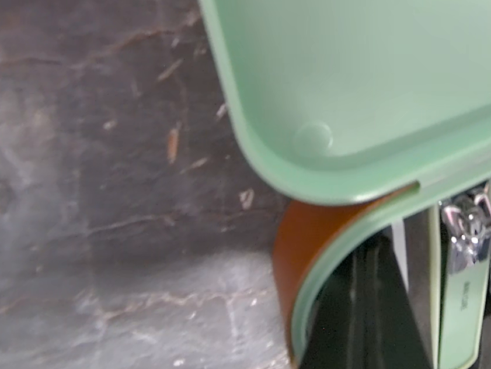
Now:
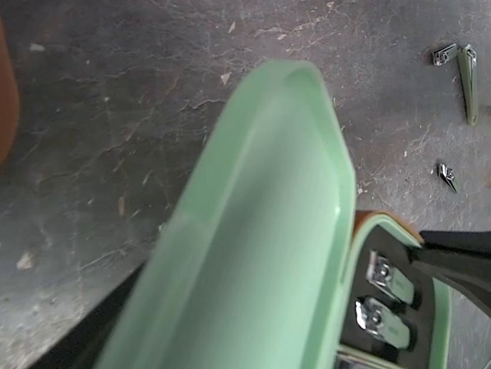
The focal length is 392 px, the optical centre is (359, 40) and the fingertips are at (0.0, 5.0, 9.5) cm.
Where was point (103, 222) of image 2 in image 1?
[134, 166]
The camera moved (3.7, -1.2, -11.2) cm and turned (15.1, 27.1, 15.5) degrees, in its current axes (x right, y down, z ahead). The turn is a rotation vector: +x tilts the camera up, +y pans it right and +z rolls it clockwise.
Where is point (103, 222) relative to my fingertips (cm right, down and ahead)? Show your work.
In image 1: (134, 166)
Lens distortion: small
Corrected for the turn = (134, 166) rotated by (-15.1, -27.1, -15.5) degrees = (-241, 580)
Disparity in y = 580 - 222 = 358 px
Pixels from centre = 580 - 40 = 540 px
Depth = (focal length * move down - pixels from centre * move ahead) / disparity = (392 * (-1.2) - 540 * (-11.2)) / 358 = (-470.4 - (-6048)) / 358 = 5577.6 / 358 = 15.6 cm
Right of the camera ~ -10.2 cm
Down from the camera ~ 6.8 cm
From the fingertips = (right, down, depth) - fingertips = (-10.2, 6.8, 15.6) - (0.0, 5.0, 9.5) = (-10.2, 1.8, 6.1) cm
Is that point where the fingertips would close? no
